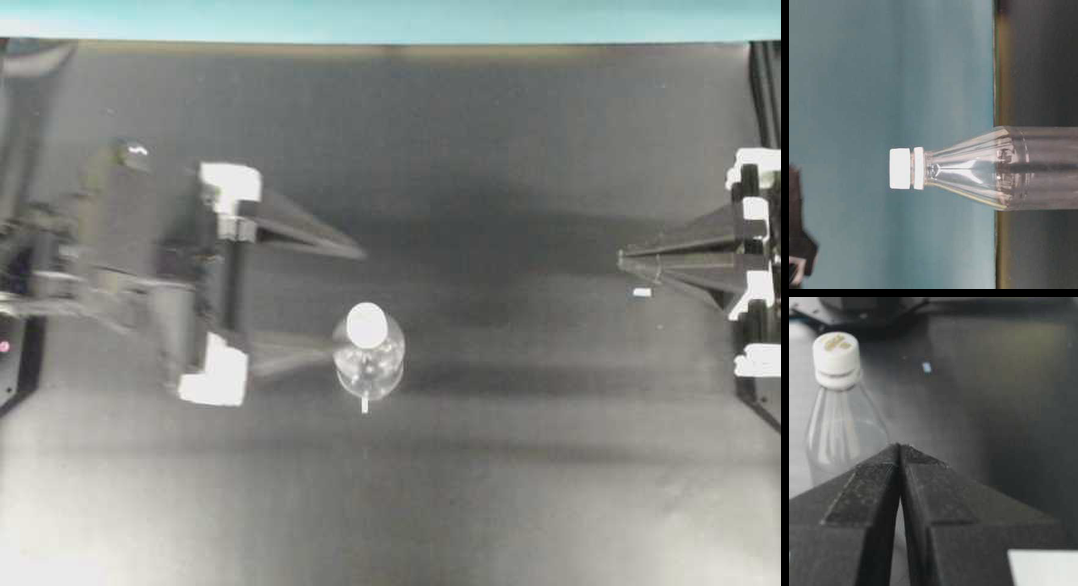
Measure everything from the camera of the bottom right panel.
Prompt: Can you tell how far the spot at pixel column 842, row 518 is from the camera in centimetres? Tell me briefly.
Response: 9.2 cm or so.

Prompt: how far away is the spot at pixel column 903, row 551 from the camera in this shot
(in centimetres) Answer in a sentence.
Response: It's 47.7 cm away.

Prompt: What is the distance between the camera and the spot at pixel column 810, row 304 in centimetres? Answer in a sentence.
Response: Its depth is about 81.2 cm.

